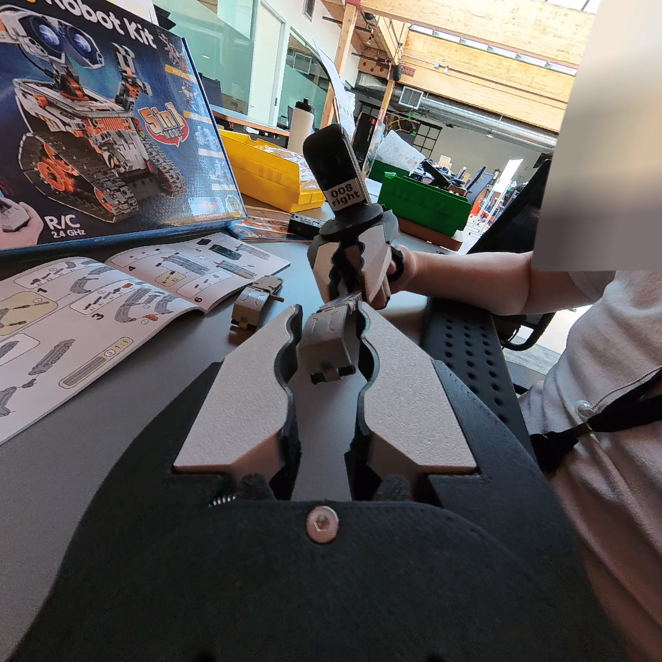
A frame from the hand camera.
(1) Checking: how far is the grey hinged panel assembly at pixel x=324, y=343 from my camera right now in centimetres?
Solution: about 13.4 centimeters
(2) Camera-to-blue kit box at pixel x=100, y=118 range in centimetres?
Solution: about 26.7 centimeters
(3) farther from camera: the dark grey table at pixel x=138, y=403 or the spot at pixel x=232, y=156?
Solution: the spot at pixel x=232, y=156
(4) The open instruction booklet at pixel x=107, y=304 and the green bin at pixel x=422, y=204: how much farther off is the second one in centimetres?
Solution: about 63.5 centimeters
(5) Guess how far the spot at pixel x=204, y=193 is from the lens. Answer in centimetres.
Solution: about 35.9 centimeters
